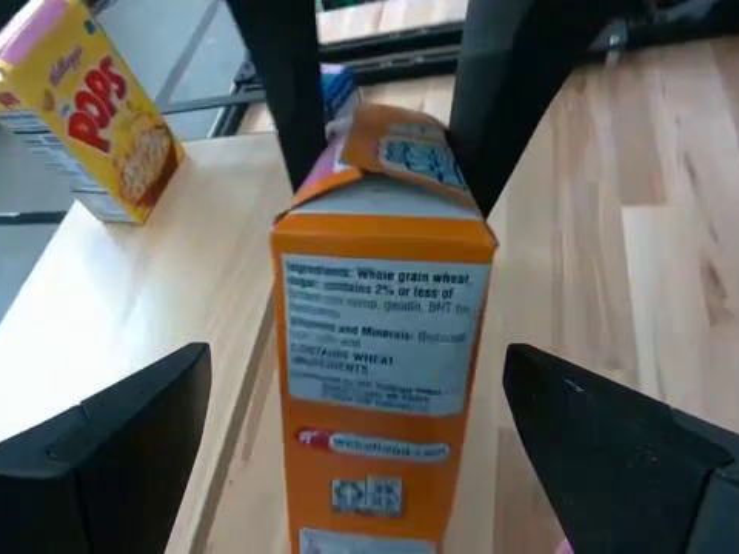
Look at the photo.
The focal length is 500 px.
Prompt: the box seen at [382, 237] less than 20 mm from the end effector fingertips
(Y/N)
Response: N

